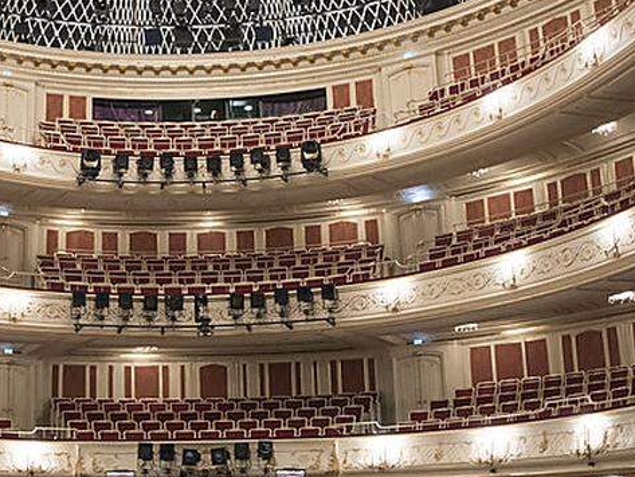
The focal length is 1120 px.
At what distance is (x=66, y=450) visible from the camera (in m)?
24.1

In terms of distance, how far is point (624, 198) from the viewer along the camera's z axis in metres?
24.1

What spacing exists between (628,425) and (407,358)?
8225 mm

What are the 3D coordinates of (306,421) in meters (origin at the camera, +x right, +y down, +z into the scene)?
(-0.29, 4.35, 27.18)

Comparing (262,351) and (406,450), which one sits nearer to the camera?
(406,450)

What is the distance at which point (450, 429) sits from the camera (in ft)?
78.2

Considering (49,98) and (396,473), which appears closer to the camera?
(396,473)

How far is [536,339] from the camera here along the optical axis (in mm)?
26735

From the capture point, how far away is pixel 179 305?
26354mm

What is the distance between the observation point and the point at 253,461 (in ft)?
81.0

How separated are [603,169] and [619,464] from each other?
7.69 meters

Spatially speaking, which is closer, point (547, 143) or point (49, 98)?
point (547, 143)

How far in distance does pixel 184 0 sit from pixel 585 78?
13849mm

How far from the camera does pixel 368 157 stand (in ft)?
89.6

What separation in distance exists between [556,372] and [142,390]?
1006 centimetres

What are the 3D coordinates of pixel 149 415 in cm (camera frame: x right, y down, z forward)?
(-412, 435, 2748)

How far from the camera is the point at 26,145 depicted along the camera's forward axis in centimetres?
2667

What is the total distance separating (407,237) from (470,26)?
216 inches

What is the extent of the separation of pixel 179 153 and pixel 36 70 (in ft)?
15.2

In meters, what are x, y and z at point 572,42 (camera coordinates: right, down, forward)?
(5.45, -4.25, 24.97)

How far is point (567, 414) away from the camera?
2201 cm
